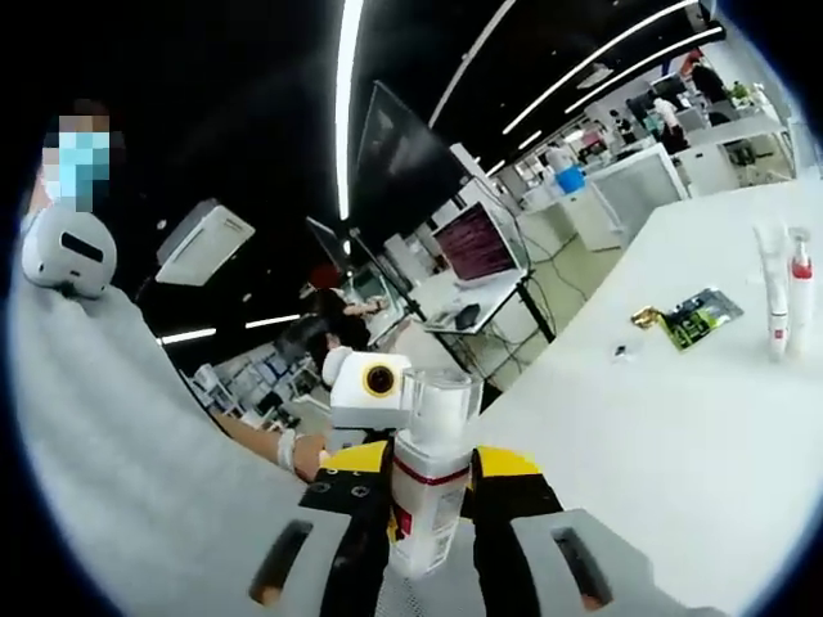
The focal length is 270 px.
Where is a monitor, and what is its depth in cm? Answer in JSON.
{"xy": [476, 250], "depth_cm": 82.4}
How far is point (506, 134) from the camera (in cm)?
451.4
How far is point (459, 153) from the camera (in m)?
4.321
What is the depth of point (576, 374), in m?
0.451
